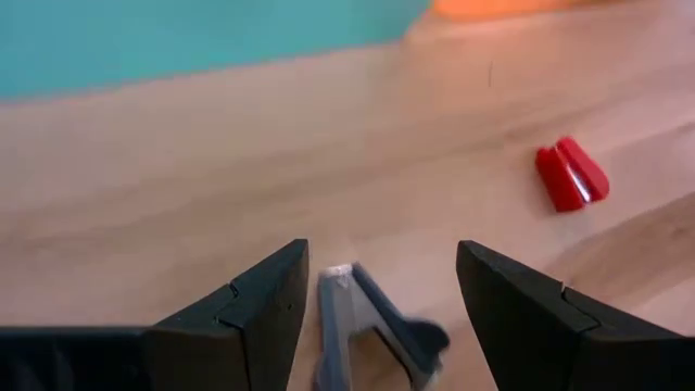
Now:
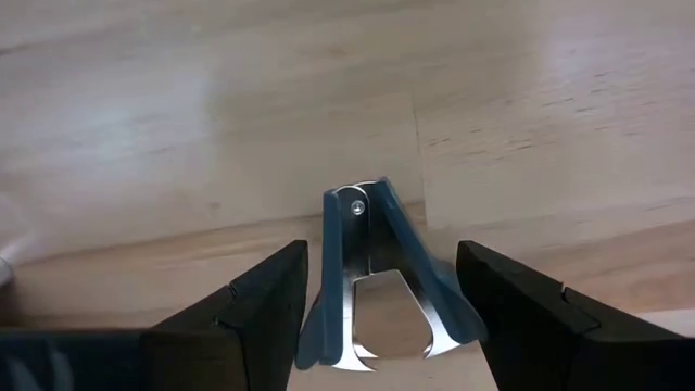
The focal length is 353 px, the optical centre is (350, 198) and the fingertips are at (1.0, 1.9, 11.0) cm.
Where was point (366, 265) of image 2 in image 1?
[354, 324]
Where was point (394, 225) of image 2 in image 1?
[370, 292]
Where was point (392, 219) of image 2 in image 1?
[368, 288]
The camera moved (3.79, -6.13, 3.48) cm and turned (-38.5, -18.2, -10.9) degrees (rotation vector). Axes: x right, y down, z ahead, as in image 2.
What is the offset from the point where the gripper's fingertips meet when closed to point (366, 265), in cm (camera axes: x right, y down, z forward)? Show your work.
Match in image 1: (354, 324)
Lens distortion: small
Corrected for the turn = (354, 324) rotated by (38.5, 18.2, 10.9) degrees = (472, 87)
Disparity in y = 87 - 265 = -178 px
Pixels from centre = 87 - 198 = -111 px
Depth = (focal length × move down - pixels from centre × move ahead) / disparity = (353 × (-6.13) - (-111) × 3.48) / (-178) = (-2163.89 - (-386.28)) / (-178) = -1777.61 / (-178) = 10.0 cm
Right of the camera = (x - centre x) × depth / focal length = (366 - 350) × 10.0 / 353 = 0.5 cm
Down from the camera = (y - centre y) × depth / focal length = (265 - 198) × 10.0 / 353 = 1.9 cm
From the fingertips = (right, down, depth) - fingertips = (0.5, 1.9, 10.0) - (1.0, 1.9, 11.0) = (-0.5, 0.0, -1.0) cm
Would the fingertips close on that exact spot? yes
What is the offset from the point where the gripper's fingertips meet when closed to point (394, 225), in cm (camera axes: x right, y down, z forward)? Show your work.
Match in image 1: (370, 292)
Lens distortion: small
Corrected for the turn = (370, 292) rotated by (38.5, 18.2, 10.9) degrees = (501, 56)
Disparity in y = 56 - 225 = -169 px
Pixels from centre = 56 - 198 = -142 px
Depth = (focal length × move down - pixels from centre × move ahead) / disparity = (353 × (-6.13) - (-142) × 3.48) / (-169) = (-2163.89 - (-494.16)) / (-169) = -1669.73 / (-169) = 9.9 cm
Right of the camera = (x - centre x) × depth / focal length = (394 - 350) × 9.9 / 353 = 1.2 cm
Down from the camera = (y - centre y) × depth / focal length = (225 - 198) × 9.9 / 353 = 0.8 cm
From the fingertips = (right, down, depth) - fingertips = (1.2, 0.8, 9.9) - (1.0, 1.9, 11.0) = (0.2, -1.1, -1.1) cm
Would the fingertips close on that exact spot? maybe
